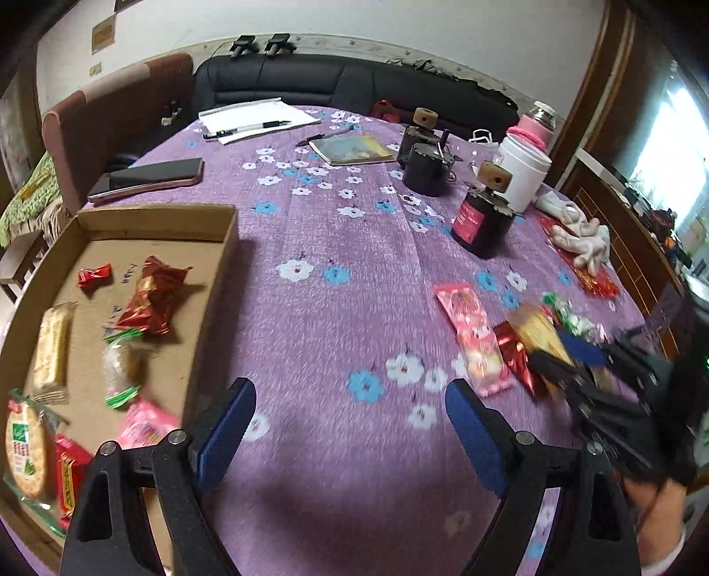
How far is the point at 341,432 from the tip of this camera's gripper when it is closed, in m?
0.045

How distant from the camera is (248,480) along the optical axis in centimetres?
12.2

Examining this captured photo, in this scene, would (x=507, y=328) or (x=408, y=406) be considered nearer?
(x=408, y=406)

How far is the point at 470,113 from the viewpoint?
3.399 ft

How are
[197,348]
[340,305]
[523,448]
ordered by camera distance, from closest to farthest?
[523,448] → [197,348] → [340,305]

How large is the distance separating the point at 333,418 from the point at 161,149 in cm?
47.4

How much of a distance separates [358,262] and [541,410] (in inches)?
8.04

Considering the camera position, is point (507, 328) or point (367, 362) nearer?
point (367, 362)

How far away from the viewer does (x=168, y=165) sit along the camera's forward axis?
0.268 meters

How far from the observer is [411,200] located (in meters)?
0.304

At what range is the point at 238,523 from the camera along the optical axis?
10.5cm

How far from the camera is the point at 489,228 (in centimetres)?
23.5

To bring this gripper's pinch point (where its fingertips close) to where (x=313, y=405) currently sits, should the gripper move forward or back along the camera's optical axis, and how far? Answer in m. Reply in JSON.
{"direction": "forward", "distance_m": 0.025}

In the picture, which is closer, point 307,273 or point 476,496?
point 476,496

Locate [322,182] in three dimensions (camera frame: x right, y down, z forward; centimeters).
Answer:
(-3.3, -14.4, 29.7)

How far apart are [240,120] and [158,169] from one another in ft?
0.689

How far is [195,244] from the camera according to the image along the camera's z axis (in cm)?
20.9

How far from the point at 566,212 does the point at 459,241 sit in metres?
0.284

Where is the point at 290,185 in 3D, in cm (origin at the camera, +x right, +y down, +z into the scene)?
(-6.8, -13.6, 28.3)

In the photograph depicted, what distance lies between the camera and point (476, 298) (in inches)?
8.31

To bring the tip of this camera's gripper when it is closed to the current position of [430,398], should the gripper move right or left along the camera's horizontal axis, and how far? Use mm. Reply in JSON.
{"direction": "right", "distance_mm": 55}

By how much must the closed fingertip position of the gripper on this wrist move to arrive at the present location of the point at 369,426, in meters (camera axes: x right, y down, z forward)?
(0.012, 0.039, 0.024)

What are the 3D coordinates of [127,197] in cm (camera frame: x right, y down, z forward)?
(-27.1, -13.1, 22.9)

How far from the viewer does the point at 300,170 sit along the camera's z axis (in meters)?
0.308

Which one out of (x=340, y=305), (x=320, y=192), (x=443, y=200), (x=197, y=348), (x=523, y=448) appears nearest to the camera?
(x=523, y=448)

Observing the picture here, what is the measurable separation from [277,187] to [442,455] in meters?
0.298

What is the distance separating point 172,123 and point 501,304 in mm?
1545
